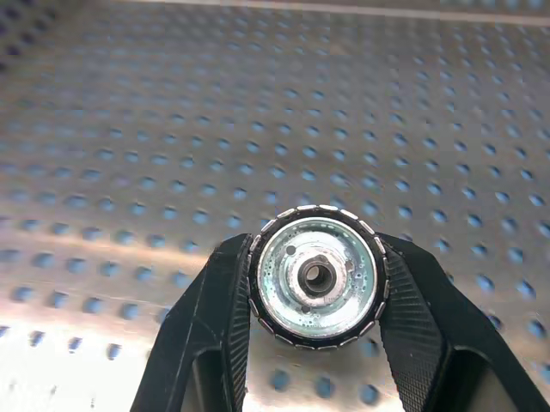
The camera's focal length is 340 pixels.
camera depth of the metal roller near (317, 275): 9.2 centimeters.
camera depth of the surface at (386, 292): 8.6 centimeters.
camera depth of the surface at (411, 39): 24.2 centimeters.
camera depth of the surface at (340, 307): 8.7 centimeters.
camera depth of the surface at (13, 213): 17.1 centimeters.
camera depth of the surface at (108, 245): 16.0 centimeters.
